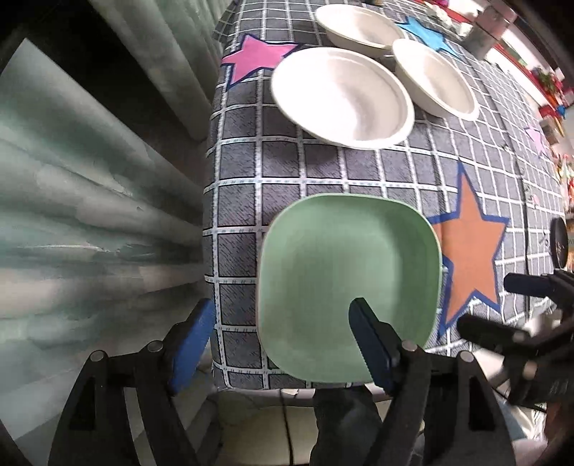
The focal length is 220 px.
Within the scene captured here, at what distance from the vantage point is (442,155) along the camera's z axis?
21.7cm

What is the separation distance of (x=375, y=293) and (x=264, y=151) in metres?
0.188

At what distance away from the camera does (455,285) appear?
0.665ft

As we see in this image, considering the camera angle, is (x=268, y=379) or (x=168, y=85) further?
(x=168, y=85)

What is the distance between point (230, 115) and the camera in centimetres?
23.0

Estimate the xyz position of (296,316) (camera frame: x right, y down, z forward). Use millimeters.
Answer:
(12, 71, 202)

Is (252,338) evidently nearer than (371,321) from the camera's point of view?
No

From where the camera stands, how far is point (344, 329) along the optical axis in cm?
20.0

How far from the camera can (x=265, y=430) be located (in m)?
0.628

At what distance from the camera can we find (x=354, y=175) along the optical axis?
0.218m

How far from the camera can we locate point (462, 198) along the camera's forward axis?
21.2 cm

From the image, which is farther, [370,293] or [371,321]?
[370,293]

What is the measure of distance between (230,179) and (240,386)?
23.1 centimetres

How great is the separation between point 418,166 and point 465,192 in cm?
8.7

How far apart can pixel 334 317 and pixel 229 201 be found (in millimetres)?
158

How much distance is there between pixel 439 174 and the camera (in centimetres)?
21.3

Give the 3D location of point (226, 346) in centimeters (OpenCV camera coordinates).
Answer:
(-6.1, 11.2, 21.2)

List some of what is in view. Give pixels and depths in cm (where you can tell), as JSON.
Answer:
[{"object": "orange star", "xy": [470, 251], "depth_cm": 20.5}, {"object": "pink star", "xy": [258, 57], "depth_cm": 23.8}, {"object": "green curtain", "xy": [89, 214]}, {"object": "grey checked cloth", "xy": [323, 172], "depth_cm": 22.1}, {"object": "green square plate", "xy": [348, 283], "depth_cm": 20.5}]
